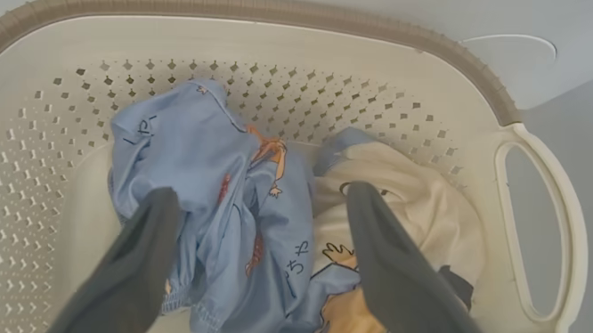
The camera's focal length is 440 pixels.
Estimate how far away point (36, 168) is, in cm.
23.8
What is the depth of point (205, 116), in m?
0.229
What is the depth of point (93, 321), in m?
0.073
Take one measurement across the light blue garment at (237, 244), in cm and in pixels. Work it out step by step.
Real size ~ 14.6 cm
Edge pixels: (169, 93), (276, 330)
Apparent size = sqrt((276 - 169)**2 + (330 - 93)**2) = 260 px
